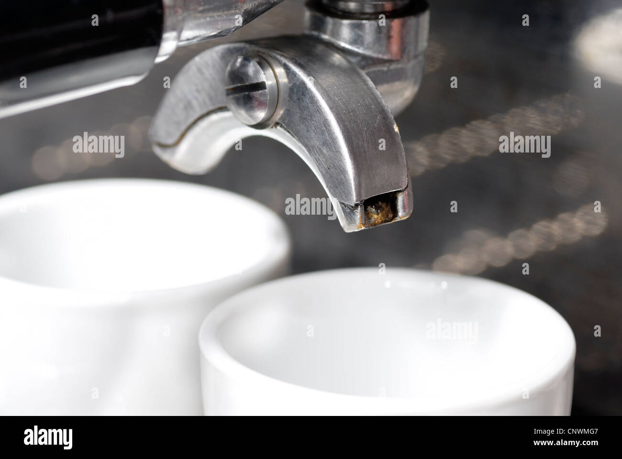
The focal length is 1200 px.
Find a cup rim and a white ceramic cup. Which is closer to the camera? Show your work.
Cup rim: pixel (369, 401), depth ≈ 18.7 cm
White ceramic cup: pixel (385, 346), depth ≈ 23.6 cm
Depths: 18.7 < 23.6
Closer to the camera: cup rim
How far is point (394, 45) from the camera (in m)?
0.209
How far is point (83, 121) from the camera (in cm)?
30.3
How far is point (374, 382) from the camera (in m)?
0.235
